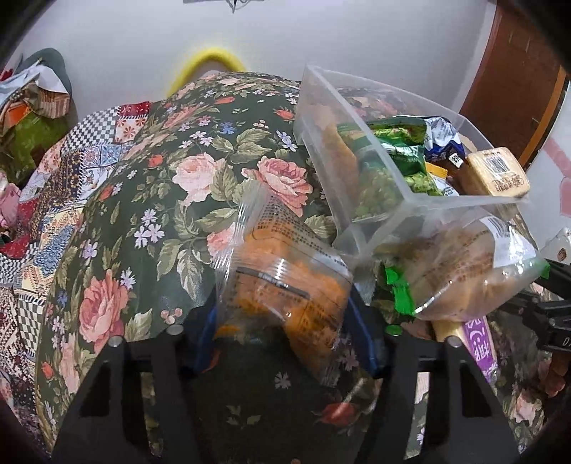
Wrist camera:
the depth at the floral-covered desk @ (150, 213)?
131 millimetres

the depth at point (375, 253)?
111 millimetres

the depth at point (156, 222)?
130 millimetres

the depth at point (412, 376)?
49 millimetres

